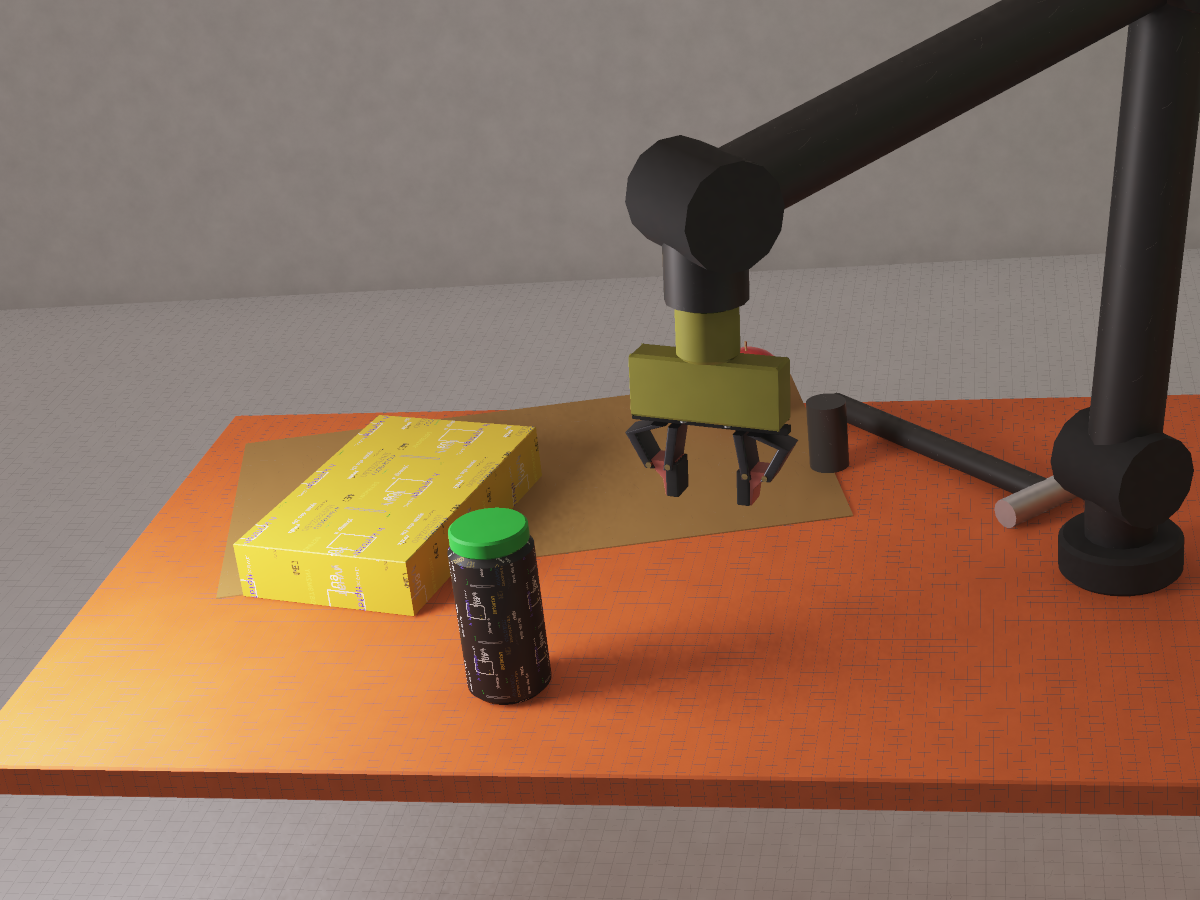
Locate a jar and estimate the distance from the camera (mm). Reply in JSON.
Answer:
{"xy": [499, 606], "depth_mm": 1565}

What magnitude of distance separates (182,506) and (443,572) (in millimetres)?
354

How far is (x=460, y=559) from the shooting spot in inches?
61.48

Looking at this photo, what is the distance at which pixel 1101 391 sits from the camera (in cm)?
162.7

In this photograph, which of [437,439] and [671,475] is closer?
[671,475]

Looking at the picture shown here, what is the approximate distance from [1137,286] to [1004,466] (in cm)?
31.1

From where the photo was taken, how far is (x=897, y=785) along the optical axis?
1464 mm

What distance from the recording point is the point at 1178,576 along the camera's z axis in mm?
1675

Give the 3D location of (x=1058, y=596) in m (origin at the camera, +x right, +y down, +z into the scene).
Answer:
(0.384, 0.123, 1.676)

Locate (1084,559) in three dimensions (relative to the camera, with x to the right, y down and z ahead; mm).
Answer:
(404, 91, 1665)

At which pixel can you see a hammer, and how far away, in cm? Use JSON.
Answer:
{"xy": [968, 461], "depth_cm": 187.9}

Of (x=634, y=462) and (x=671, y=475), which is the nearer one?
(x=671, y=475)

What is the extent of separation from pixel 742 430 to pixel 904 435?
0.537 metres

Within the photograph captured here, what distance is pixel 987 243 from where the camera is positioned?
4244 millimetres

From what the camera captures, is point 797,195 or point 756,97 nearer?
point 797,195

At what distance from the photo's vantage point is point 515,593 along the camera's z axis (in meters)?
1.566

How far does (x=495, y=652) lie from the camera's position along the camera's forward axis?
1.583 metres

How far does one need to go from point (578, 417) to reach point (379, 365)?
6.590 ft

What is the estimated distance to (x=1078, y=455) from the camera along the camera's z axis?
165.5 cm
